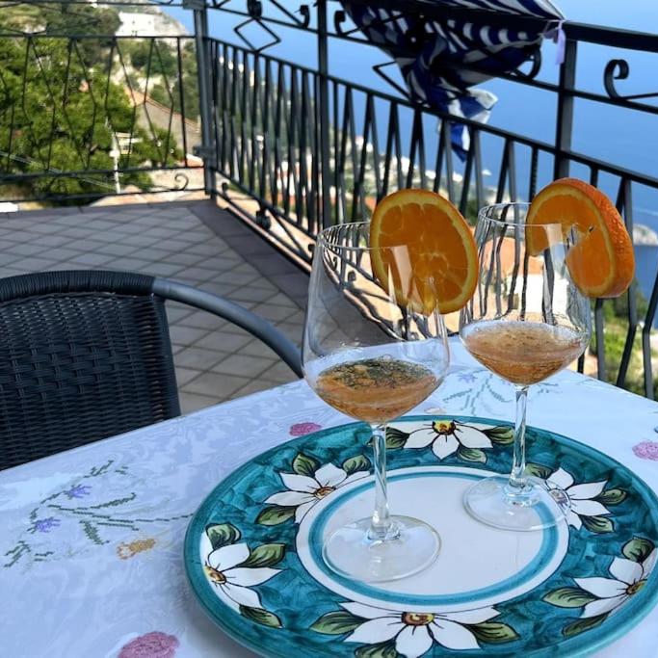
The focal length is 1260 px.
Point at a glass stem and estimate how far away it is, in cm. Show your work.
Position in the image: (380, 489)
Endpoints: (379, 423), (381, 540)
Size in pixels = √((381 - 379)² + (540 - 423)²) = 117 px
Actual size ≈ 6.6 cm
Distance = focal length × actual size / size in pixels = 1260 × 6.6 / 117 = 71.1 cm
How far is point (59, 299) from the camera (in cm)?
105.7
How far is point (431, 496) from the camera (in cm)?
76.3
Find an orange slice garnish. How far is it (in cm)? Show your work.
Position in the image: (425, 250)
Endpoints: (394, 193), (459, 309)
Size in pixels = √((459 - 394)² + (309 - 193)²) = 133 px
Actual size ≈ 7.8 cm
Distance = focal length × actual size / size in pixels = 1260 × 7.8 / 133 = 73.9 cm
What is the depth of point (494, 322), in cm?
76.4
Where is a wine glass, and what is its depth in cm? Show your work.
Position in the image: (373, 379)
Endpoints: (361, 222), (384, 580)
Size in pixels = √((384 - 361)² + (580 - 222)²) = 359 px
Actual size ≈ 19.9 cm
Distance = focal length × actual size / size in pixels = 1260 × 19.9 / 359 = 69.8 cm
